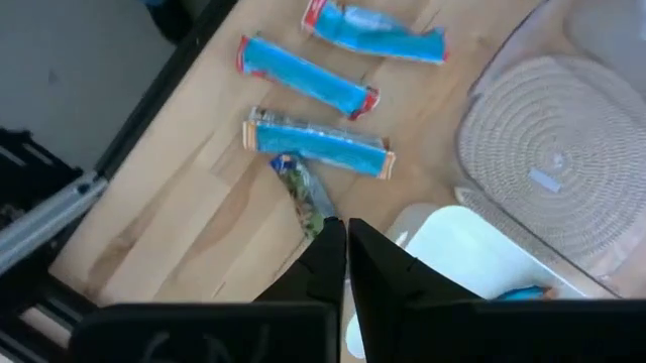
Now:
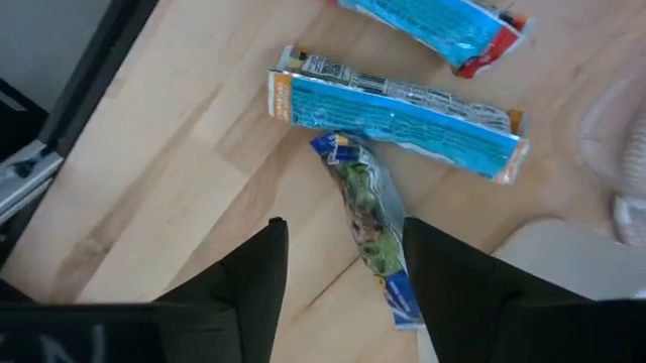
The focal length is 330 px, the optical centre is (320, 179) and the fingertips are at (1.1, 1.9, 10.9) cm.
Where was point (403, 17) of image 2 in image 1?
[314, 90]
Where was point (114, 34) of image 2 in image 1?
[152, 100]
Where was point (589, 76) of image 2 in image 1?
[427, 115]
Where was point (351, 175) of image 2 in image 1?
[293, 179]
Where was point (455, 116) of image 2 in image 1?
[349, 141]
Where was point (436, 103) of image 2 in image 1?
[338, 134]
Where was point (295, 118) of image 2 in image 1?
[259, 147]
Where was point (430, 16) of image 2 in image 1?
[328, 89]
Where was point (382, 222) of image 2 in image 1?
[313, 206]
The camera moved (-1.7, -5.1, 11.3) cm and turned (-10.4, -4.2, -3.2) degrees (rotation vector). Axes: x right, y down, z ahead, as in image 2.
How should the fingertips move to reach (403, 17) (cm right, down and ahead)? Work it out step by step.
Same point in image 1: (314, 90)
Lens distortion: small
Without the rotation = (314, 90) rotated by (10.4, 4.2, 3.2) degrees = (346, 22)
Parallax in x = 346 − 403 = -57 px
Pixels from centre = 346 − 320 = 26 px
Depth = (focal length × move right − pixels from centre × move ahead) / parallax = (330 × (-1.7) − 26 × 11.3) / (-57) = (-561 − 293.8) / (-57) = -854.8 / (-57) = 15.0 cm
Right of the camera = (x − centre x) × depth / focal length = (403 − 320) × 15.0 / 330 = 3.8 cm
Down from the camera = (y − centre y) × depth / focal length = (17 − 179) × 15.0 / 330 = -7.4 cm
From the fingertips = (right, down, depth) − fingertips = (3.8, -7.4, 15.0) − (1.1, 1.9, 10.9) = (2.7, -9.3, 4.1) cm
Is that point where the fingertips would close? no
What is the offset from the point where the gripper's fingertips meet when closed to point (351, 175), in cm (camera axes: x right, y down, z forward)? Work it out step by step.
Same point in image 1: (293, 179)
Lens distortion: small
Without the rotation = (293, 179) rotated by (10.4, 4.2, 3.2) degrees = (319, 118)
Parallax in y = 118 − 175 = -57 px
Pixels from centre = 118 − 179 = -61 px
Depth = (focal length × move down − pixels from centre × move ahead) / parallax = (330 × (-5.1) − (-61) × 11.3) / (-57) = (-1683 − (-689.3)) / (-57) = -993.7 / (-57) = 17.4 cm
Right of the camera = (x − centre x) × depth / focal length = (351 − 320) × 17.4 / 330 = 1.6 cm
Down from the camera = (y − centre y) × depth / focal length = (175 − 179) × 17.4 / 330 = -0.2 cm
From the fingertips = (right, down, depth) − fingertips = (1.6, -0.2, 17.4) − (1.1, 1.9, 10.9) = (0.5, -2.1, 6.5) cm
Is that point where the fingertips would close? no
